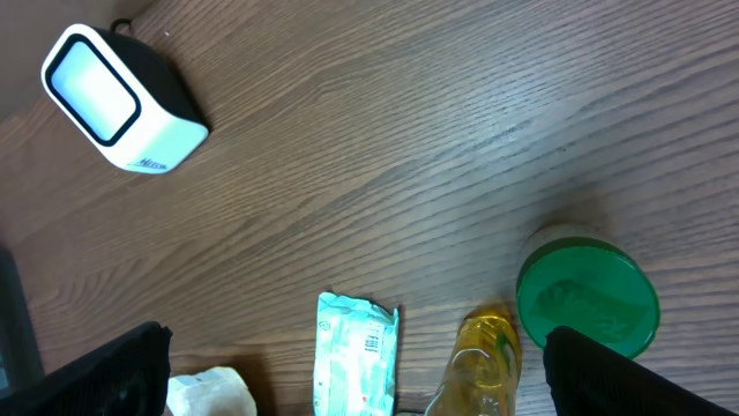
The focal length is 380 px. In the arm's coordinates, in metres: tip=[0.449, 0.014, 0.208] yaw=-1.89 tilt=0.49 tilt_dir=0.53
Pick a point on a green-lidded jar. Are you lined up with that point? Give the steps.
Green-lidded jar: pixel (583, 287)
Going straight down, the gripper lands at: (469, 224)
Error right in the image ≈ 0.068 m
Error up in the image ≈ -0.017 m
Image right, in the arm's axes = (cos(yaw), sin(yaw)) = (cos(-1.89), sin(-1.89)) = (-0.314, -0.949)
Image up, in the arm's axes = (-sin(yaw), cos(yaw)) = (0.949, -0.314)
Move = error right × image right + error up × image up = 0.068 × (-0.314, -0.949) + (-0.017) × (0.949, -0.314) = (-0.037, -0.059) m
New position = tip + move = (0.449, 0.014) + (-0.037, -0.059) = (0.412, -0.045) m
Distance to move = √((-0.037)² + (-0.059)²) = 0.070 m
Lined up (within 0.02 m)? 0.070 ≥ 0.02, so no
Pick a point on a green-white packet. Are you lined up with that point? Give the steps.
Green-white packet: pixel (358, 328)
Going straight down, the gripper lands at: (469, 224)
Error right in the image ≈ -0.085 m
Error up in the image ≈ -0.092 m
Image right, in the arm's axes = (cos(yaw), sin(yaw)) = (cos(-1.89), sin(-1.89)) = (-0.314, -0.949)
Image up, in the arm's axes = (-sin(yaw), cos(yaw)) = (0.949, -0.314)
Move = error right × image right + error up × image up = -0.085 × (-0.314, -0.949) + (-0.092) × (0.949, -0.314) = (-0.061, 0.110) m
New position = tip + move = (0.449, 0.014) + (-0.061, 0.110) = (0.388, 0.124) m
Distance to move = √((-0.061)² + 0.110²) = 0.126 m
Lined up (within 0.02 m)? 0.126 ≥ 0.02, so no
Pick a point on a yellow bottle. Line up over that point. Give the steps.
Yellow bottle: pixel (478, 386)
Going straight down, the gripper lands at: (469, 224)
Error right in the image ≈ 0.019 m
Error up in the image ≈ -0.080 m
Image right, in the arm's axes = (cos(yaw), sin(yaw)) = (cos(-1.89), sin(-1.89)) = (-0.314, -0.949)
Image up, in the arm's axes = (-sin(yaw), cos(yaw)) = (0.949, -0.314)
Move = error right × image right + error up × image up = 0.019 × (-0.314, -0.949) + (-0.080) × (0.949, -0.314) = (-0.082, 0.007) m
New position = tip + move = (0.449, 0.014) + (-0.082, 0.007) = (0.367, 0.021) m
Distance to move = √((-0.082)² + 0.007²) = 0.082 m
Lined up to begin with (within 0.02 m)? 0.082 ≥ 0.02, so no
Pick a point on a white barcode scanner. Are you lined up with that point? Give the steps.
White barcode scanner: pixel (111, 82)
Going straight down, the gripper lands at: (469, 224)
Error right in the image ≈ -0.301 m
Error up in the image ≈ 0.114 m
Image right, in the arm's axes = (cos(yaw), sin(yaw)) = (cos(-1.89), sin(-1.89)) = (-0.314, -0.949)
Image up, in the arm's axes = (-sin(yaw), cos(yaw)) = (0.949, -0.314)
Move = error right × image right + error up × image up = -0.301 × (-0.314, -0.949) + 0.114 × (0.949, -0.314) = (0.203, 0.250) m
New position = tip + move = (0.449, 0.014) + (0.203, 0.250) = (0.652, 0.264) m
Distance to move = √(0.203² + 0.250²) = 0.322 m
Lined up (within 0.02 m)? 0.322 ≥ 0.02, so no
